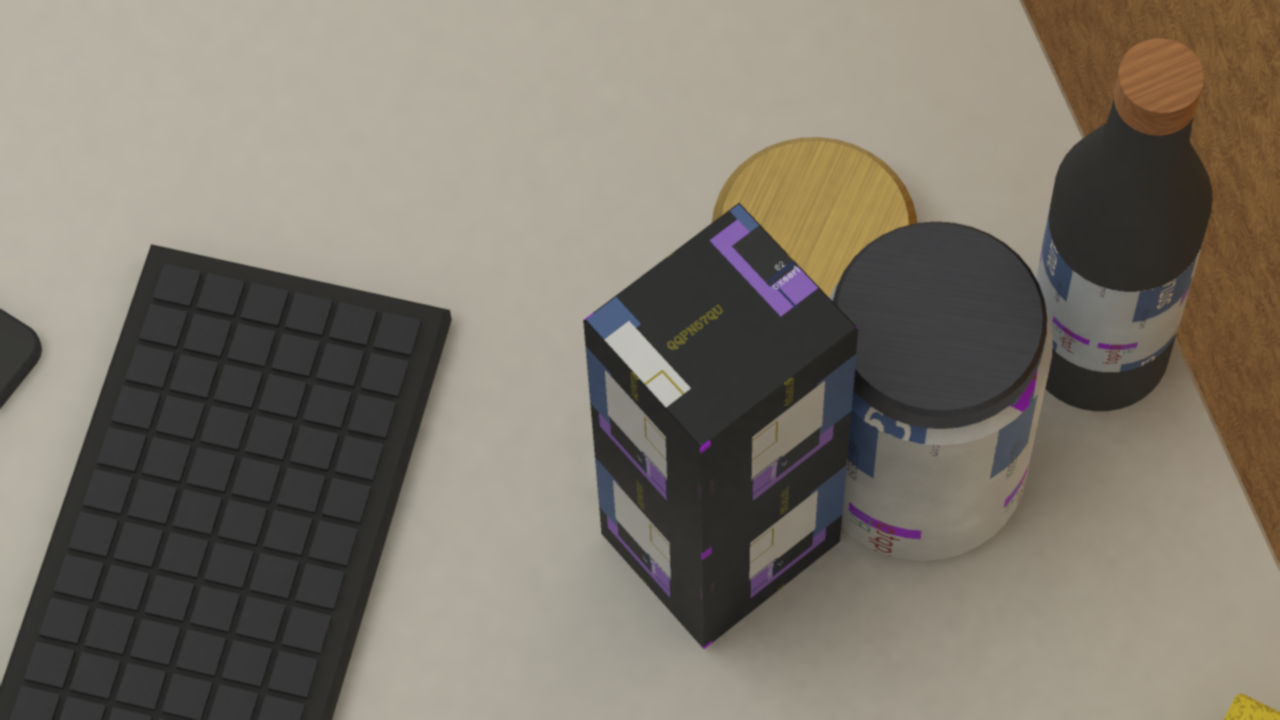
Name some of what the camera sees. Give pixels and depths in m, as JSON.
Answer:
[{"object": "box", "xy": [721, 422], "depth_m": 1.215}]

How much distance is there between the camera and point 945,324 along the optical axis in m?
1.297

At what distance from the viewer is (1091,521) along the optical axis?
1.420 meters

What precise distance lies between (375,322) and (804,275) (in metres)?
0.269

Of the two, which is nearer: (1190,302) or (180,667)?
(180,667)

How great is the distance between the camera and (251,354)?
1.440 m

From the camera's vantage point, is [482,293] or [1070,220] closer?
[1070,220]

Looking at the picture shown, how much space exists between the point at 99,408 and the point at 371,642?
15.0cm

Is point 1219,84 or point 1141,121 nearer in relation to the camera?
point 1141,121

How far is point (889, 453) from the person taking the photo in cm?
131.7

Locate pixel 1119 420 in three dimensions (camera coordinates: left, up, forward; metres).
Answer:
(-0.197, -0.025, 1.438)

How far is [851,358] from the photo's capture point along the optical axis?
1250mm

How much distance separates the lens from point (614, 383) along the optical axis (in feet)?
4.110

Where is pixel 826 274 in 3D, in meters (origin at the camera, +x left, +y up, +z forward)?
(-0.076, 0.035, 1.429)

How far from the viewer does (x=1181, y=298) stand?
1.367 m

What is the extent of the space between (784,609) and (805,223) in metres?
0.160

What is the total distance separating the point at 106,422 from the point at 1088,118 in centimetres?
68.9

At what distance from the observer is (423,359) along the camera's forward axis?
4.727 feet
